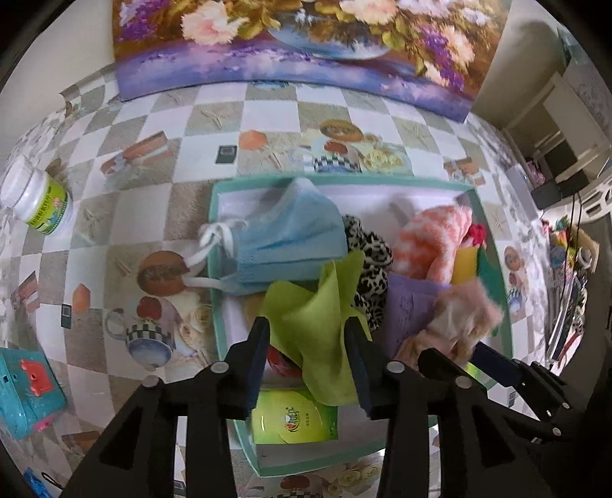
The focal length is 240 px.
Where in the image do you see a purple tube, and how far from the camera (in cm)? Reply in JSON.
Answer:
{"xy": [406, 307], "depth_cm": 15.4}

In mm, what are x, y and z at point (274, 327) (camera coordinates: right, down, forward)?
(-19, 40, 141)

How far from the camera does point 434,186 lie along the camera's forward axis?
0.739 feet

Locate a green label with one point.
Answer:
(51, 208)

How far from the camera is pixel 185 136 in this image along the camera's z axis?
21.2 cm

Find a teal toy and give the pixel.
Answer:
(27, 395)

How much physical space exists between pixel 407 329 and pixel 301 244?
0.096 m

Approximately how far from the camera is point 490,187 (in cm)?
28.2

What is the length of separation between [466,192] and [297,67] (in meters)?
0.280

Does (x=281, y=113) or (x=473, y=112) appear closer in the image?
(x=281, y=113)

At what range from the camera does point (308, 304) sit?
0.390 feet

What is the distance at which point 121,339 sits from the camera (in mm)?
153

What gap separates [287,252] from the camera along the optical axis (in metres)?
0.153

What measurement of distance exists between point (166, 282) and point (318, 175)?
0.157 meters

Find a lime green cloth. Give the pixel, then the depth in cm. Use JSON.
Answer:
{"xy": [318, 318], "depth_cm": 12.2}

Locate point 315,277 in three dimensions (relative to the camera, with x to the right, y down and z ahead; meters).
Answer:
(0.007, 0.009, 0.149)

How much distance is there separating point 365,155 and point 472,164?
0.688 ft

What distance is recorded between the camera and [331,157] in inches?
9.12

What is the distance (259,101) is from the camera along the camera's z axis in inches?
9.46

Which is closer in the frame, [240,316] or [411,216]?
[240,316]

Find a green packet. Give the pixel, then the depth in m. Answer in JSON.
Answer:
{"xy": [295, 418], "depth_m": 0.140}

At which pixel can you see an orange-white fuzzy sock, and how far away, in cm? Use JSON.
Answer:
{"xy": [432, 238], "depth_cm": 16.4}
